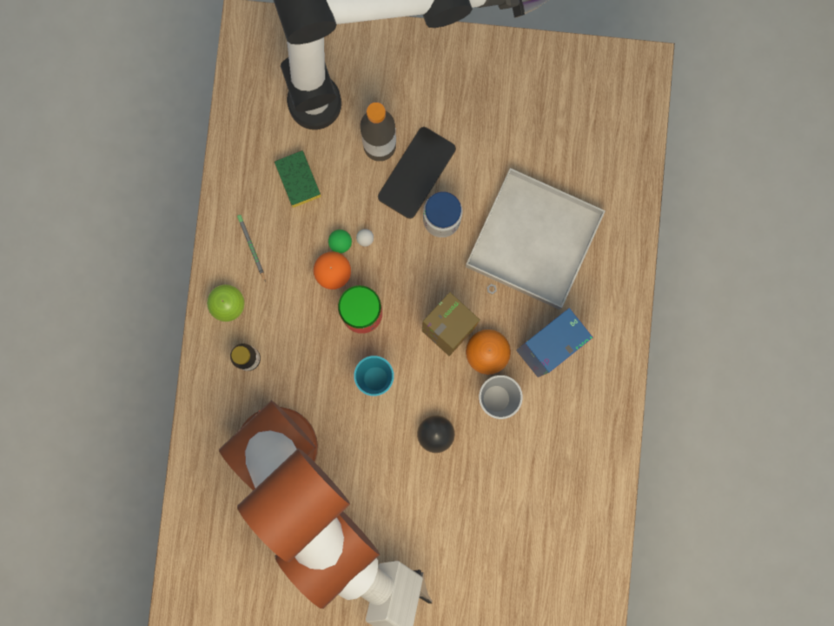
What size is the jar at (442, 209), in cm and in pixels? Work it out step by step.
Actual size ≈ 8.0 cm
Edges: (442, 191), (442, 236)
Size in pixels = 236 - 191 = 45 px
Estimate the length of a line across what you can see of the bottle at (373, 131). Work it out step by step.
Actual size ≈ 5.7 cm
Edges: (361, 133), (395, 130)
Size in pixels = sqrt((395 - 361)^2 + (133 - 130)^2) = 34 px
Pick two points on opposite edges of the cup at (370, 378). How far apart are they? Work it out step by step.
Actual size ≈ 6.8 cm
Edges: (360, 389), (387, 362)
Size in pixels = sqrt((387 - 360)^2 + (389 - 362)^2) = 38 px
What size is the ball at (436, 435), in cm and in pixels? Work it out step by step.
Actual size ≈ 6.4 cm
Edges: (436, 415), (436, 452)
Size in pixels = 452 - 415 = 37 px
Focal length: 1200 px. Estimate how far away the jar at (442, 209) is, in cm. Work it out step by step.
Depth = focal length * actual size / size in pixels = 1200 * 8.0 / 45 = 213.3 cm
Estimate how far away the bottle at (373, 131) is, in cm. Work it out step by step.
Depth = focal length * actual size / size in pixels = 1200 * 5.7 / 34 = 201.2 cm
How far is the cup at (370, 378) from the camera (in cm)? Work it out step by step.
Depth = focal length * actual size / size in pixels = 1200 * 6.8 / 38 = 214.7 cm
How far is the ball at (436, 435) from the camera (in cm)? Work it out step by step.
Depth = focal length * actual size / size in pixels = 1200 * 6.4 / 37 = 207.6 cm
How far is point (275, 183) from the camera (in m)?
2.17
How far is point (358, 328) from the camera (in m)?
2.03
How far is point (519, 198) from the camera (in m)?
2.16
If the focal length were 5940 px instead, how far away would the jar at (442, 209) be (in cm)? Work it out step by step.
Depth = focal length * actual size / size in pixels = 5940 * 8.0 / 45 = 1056.0 cm
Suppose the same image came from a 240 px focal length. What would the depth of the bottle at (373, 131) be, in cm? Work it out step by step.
Depth = focal length * actual size / size in pixels = 240 * 5.7 / 34 = 40.2 cm
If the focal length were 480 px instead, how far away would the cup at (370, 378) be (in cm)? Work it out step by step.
Depth = focal length * actual size / size in pixels = 480 * 6.8 / 38 = 85.9 cm
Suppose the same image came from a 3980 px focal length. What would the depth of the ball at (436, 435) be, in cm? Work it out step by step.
Depth = focal length * actual size / size in pixels = 3980 * 6.4 / 37 = 688.4 cm
